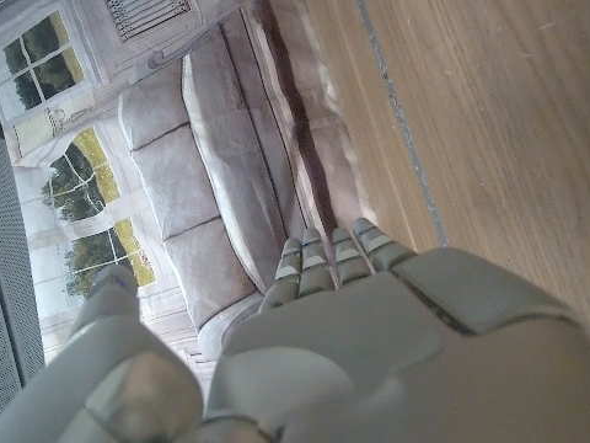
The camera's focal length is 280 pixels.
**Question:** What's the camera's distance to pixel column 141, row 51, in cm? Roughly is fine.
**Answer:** 64 centimeters

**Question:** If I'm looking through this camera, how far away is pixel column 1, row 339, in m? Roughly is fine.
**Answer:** 1.10 meters

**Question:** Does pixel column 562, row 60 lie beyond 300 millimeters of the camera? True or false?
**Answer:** false

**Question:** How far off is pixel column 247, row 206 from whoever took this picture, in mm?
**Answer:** 552 millimeters

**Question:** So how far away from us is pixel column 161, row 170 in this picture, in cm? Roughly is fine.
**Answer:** 56 centimeters

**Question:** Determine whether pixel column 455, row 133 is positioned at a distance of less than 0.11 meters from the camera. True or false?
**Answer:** false

